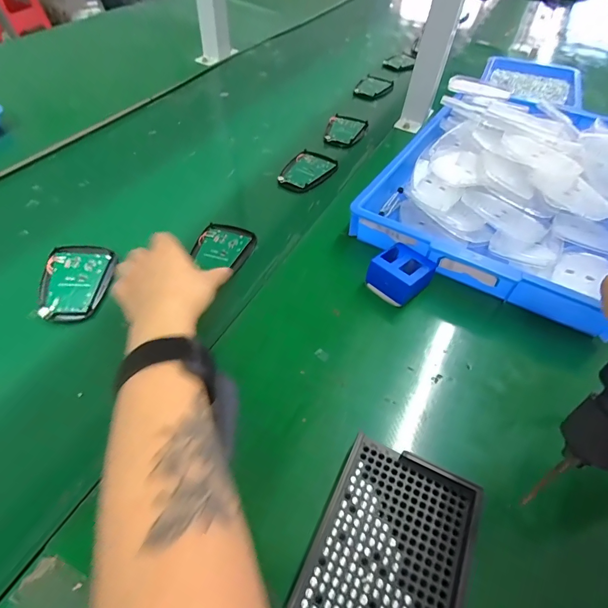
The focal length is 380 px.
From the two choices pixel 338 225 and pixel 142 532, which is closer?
pixel 142 532

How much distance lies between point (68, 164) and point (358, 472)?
55.9cm

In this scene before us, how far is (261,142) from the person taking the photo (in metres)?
0.597

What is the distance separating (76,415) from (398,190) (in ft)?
1.522

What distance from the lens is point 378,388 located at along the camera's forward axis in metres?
0.328

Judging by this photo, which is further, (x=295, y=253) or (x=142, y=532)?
(x=295, y=253)

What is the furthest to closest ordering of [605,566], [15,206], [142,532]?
[15,206]
[605,566]
[142,532]

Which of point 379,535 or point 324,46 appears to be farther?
point 324,46

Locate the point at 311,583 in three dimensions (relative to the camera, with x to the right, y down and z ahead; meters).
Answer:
(0.005, 0.170, 0.229)

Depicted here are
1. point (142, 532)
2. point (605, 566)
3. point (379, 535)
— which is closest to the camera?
point (142, 532)

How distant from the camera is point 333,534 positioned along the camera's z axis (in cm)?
24.5

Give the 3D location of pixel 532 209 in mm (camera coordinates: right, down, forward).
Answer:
(279, -115, 458)

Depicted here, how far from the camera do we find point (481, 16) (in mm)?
1059

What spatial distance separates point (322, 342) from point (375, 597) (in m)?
0.193

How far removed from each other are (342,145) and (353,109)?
13.6 cm

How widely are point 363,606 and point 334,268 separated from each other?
0.972 feet

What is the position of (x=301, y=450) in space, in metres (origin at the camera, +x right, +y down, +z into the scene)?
(-0.002, 0.116, 0.299)

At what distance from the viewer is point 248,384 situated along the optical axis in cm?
31.9

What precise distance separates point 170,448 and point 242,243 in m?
0.307

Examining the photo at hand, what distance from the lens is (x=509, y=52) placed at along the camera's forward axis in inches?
37.19

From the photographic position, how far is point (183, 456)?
0.531 feet

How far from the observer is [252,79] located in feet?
2.468

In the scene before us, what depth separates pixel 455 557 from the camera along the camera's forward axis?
238 millimetres
